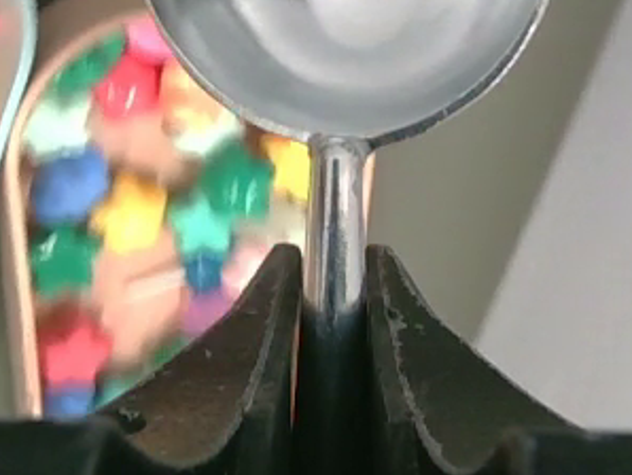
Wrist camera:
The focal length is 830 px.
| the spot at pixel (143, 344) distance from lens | 11 in |
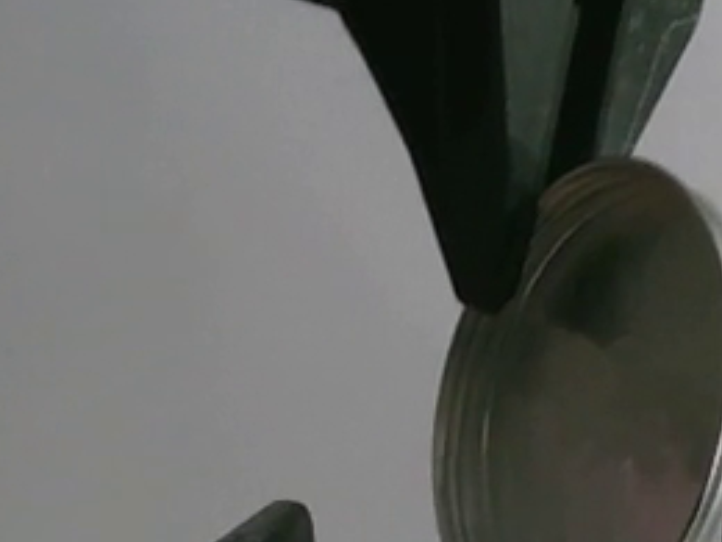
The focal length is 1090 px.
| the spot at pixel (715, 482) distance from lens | 6 in |
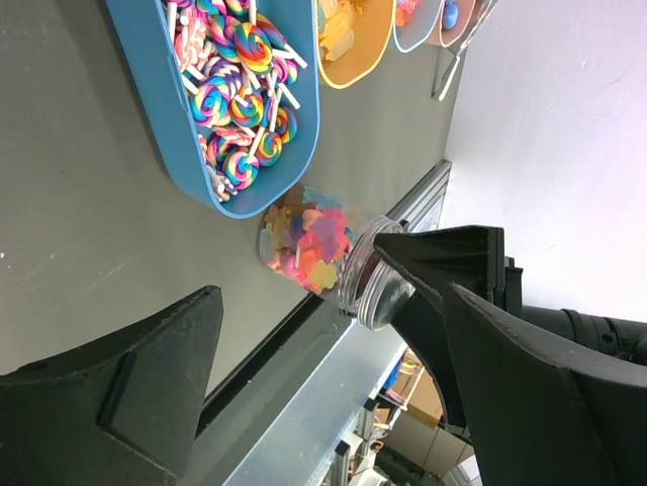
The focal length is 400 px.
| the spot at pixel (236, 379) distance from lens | 16 in |
